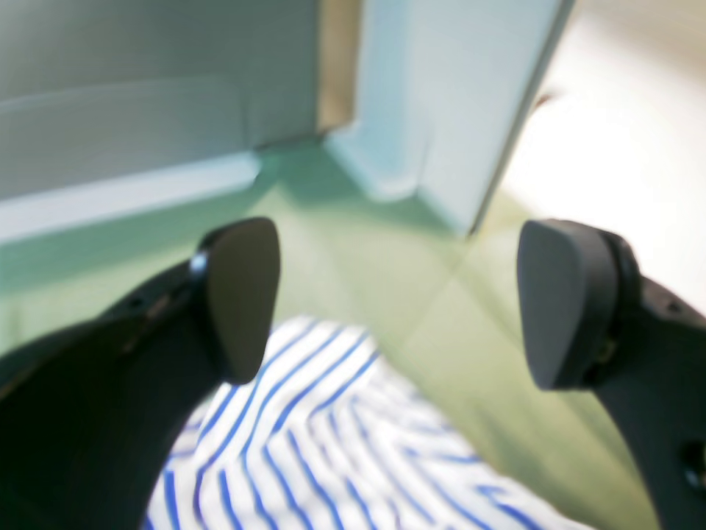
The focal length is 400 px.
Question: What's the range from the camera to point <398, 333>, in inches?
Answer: Roughly 14.7 in.

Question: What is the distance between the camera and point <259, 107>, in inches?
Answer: 20.1 in or so.

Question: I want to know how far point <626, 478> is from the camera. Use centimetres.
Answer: Looks like 27.7 cm.

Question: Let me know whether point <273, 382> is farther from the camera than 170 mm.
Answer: Yes

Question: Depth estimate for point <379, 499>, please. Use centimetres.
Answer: Estimated at 27.0 cm.

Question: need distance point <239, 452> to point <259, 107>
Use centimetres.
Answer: Somewhere around 39.5 cm.

